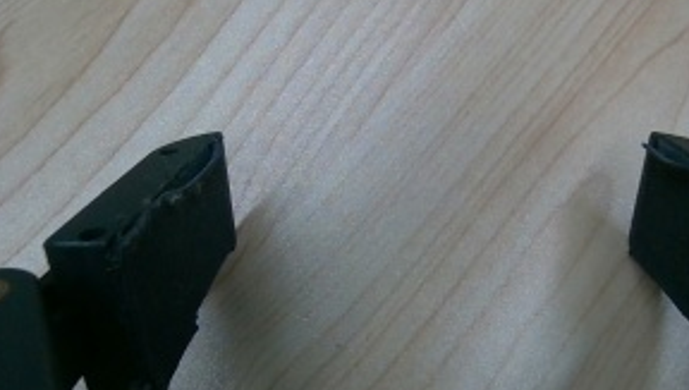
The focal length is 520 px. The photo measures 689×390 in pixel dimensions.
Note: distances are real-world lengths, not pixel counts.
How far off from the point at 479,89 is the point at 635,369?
2.49 inches

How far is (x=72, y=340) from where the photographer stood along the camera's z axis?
0.068 meters

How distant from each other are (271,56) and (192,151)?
4.2 centimetres

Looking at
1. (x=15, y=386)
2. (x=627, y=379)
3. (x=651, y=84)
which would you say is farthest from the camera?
(x=651, y=84)

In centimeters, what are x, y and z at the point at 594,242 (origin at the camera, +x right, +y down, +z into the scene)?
(4.9, 0.9, 9.7)

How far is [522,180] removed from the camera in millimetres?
103

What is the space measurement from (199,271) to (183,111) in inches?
1.79

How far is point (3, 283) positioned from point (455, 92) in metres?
0.086

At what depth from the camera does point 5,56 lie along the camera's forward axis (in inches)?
4.98

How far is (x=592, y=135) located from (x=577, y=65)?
18 mm

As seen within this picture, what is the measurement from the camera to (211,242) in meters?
0.088

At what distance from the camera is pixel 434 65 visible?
116 mm

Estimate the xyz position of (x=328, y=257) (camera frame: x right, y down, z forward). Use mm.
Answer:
(-3, 12, 101)

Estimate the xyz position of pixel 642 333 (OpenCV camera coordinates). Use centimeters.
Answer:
(5.4, 2.5, 8.9)

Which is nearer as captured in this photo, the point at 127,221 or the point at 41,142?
the point at 127,221

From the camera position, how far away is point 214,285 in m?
0.101

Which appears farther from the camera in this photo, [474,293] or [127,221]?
[474,293]

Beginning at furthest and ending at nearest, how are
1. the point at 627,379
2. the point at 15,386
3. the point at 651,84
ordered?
the point at 651,84 → the point at 627,379 → the point at 15,386

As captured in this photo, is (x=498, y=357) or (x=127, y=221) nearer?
(x=127, y=221)

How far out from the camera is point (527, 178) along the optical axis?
10.3cm

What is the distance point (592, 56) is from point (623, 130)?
2.0cm

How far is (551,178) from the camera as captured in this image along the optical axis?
4.04 inches

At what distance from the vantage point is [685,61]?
0.110 meters
